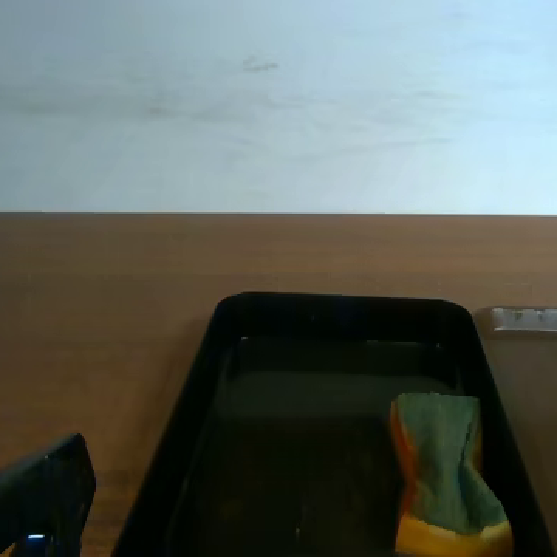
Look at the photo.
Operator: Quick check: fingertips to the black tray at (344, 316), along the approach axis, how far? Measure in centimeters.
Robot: About 26.9 cm
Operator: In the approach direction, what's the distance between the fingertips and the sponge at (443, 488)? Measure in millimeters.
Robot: About 111 mm
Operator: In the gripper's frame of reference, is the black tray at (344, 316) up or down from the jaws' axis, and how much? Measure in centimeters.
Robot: 12.6 cm down
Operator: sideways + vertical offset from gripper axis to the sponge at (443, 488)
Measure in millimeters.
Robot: 51 mm to the right and 134 mm down
